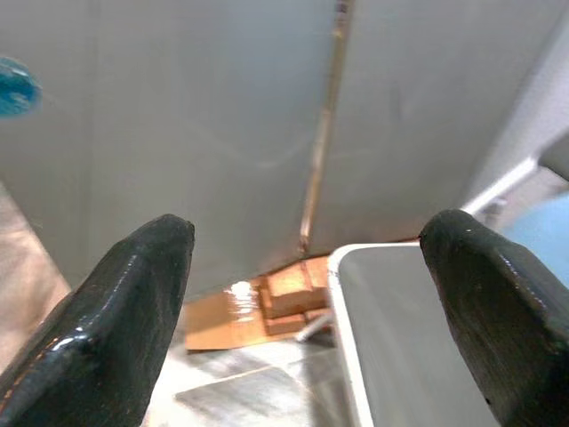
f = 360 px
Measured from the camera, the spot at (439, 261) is 92 mm away.
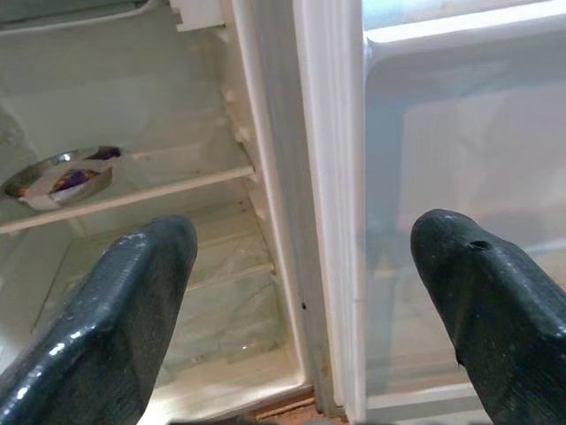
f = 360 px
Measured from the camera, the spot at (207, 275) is 602 mm away.
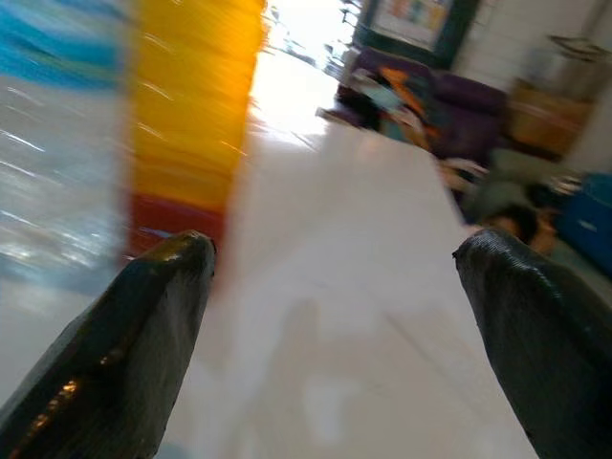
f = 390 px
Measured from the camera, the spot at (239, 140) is 176 mm away.
